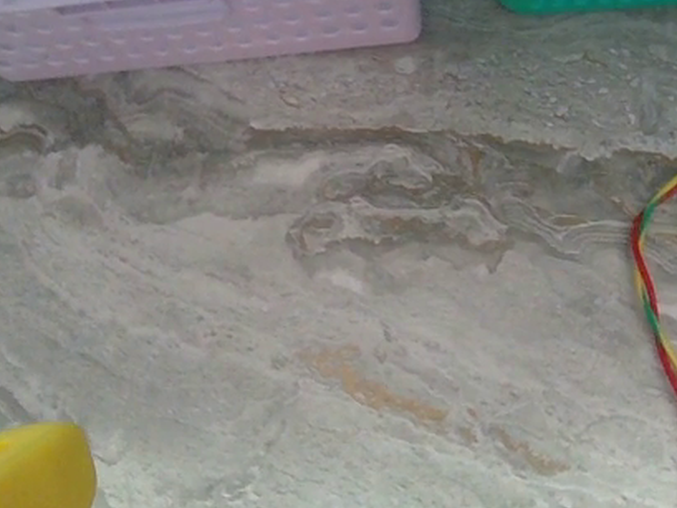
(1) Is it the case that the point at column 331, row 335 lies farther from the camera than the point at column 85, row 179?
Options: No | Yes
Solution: No
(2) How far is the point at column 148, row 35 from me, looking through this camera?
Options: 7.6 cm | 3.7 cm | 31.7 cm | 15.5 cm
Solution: 31.7 cm
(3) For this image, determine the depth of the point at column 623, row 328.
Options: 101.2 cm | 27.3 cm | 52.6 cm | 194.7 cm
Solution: 27.3 cm
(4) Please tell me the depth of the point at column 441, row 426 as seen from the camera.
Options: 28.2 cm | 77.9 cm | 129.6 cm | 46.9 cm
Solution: 28.2 cm
